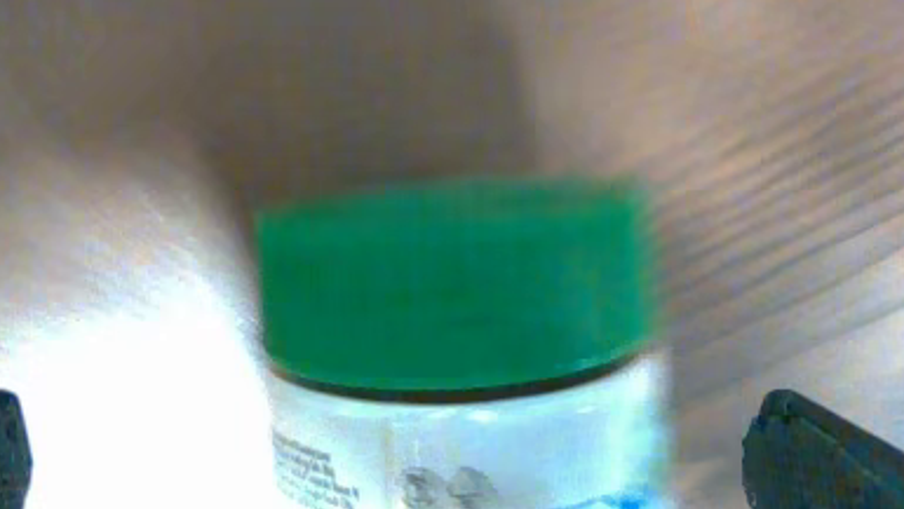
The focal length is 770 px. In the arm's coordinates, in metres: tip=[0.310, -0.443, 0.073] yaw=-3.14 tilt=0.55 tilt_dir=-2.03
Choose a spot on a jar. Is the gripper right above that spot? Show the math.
Jar: at (470, 435)
Spot straight below the gripper: (368, 413)
Offset right in the picture ≈ 0.013 m
Offset up in the picture ≈ -0.002 m
Picture right, in the arm's axes = (cos(yaw), sin(yaw)) = (cos(-3.14), sin(-3.14)) = (-1.000, -0.002)
Picture up, in the arm's axes = (-sin(yaw), cos(yaw)) = (0.002, -1.000)
Move = offset right · picture right + offset up · picture up = 0.013 · (-1.000, -0.002) + (-0.002) · (0.002, -1.000) = (-0.013, 0.002) m
Target = tip + move = (0.310, -0.443) + (-0.013, 0.002) = (0.297, -0.441) m
Length of the move = √((-0.013)² + 0.002²) = 0.013 m
Lined up (within 0.02 m)? 0.013 < 0.02, so yes
